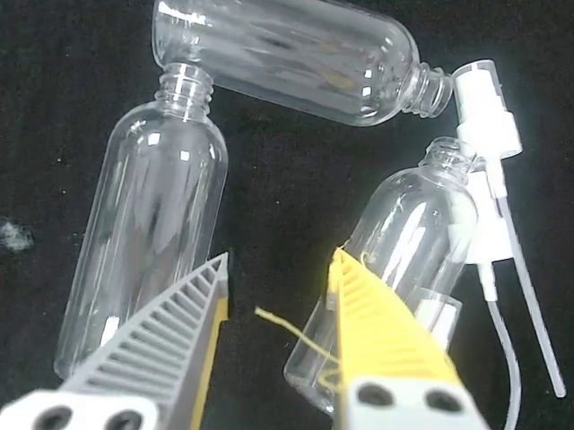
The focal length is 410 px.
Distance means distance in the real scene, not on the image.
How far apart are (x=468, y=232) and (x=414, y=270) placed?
0.084 ft

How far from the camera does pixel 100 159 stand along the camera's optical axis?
0.542 ft

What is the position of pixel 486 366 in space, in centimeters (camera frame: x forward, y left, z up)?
(17.9, -9.2, -6.9)

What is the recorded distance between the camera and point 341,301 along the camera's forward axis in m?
0.11

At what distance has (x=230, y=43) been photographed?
140 mm

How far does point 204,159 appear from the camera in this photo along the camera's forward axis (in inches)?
5.43

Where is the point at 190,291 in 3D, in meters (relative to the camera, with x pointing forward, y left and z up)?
(0.113, 0.024, -0.023)

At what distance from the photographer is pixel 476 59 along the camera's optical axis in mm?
189

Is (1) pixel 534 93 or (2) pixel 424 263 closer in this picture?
(2) pixel 424 263

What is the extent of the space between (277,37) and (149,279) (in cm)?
9.2

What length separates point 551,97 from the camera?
191 mm

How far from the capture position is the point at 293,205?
0.17 metres

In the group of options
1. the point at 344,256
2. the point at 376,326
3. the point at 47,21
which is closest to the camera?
the point at 376,326

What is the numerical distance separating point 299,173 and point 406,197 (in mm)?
49

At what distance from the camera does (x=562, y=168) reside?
0.19 meters

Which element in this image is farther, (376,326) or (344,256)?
(344,256)

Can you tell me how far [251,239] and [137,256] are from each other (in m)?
0.05
